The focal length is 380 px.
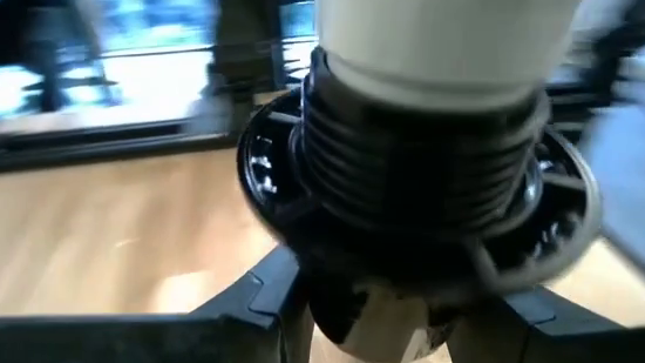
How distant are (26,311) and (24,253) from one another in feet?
0.274

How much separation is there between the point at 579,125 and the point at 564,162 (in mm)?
686

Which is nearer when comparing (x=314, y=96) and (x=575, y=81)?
(x=314, y=96)

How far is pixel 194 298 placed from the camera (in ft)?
1.130

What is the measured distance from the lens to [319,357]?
0.977ft

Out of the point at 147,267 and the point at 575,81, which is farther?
the point at 575,81

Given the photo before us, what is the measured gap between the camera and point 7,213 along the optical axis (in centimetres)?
44.1

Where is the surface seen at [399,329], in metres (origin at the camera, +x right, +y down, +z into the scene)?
(0.016, 0.030, 0.076)

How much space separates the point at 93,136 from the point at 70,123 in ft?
0.222

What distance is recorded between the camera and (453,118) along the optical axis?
54 millimetres

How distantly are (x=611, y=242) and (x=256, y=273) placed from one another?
17.76 inches

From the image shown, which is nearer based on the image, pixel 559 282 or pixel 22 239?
pixel 559 282

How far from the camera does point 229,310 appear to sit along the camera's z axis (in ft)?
0.202

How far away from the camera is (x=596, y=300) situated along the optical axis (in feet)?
1.094

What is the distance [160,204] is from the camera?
0.450 metres

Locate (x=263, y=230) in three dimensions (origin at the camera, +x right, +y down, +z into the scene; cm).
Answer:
(-6.4, 5.3, 41.3)

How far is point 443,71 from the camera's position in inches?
2.00

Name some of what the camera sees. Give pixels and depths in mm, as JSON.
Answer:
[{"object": "black threaded socket", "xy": [422, 199], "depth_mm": 60}]
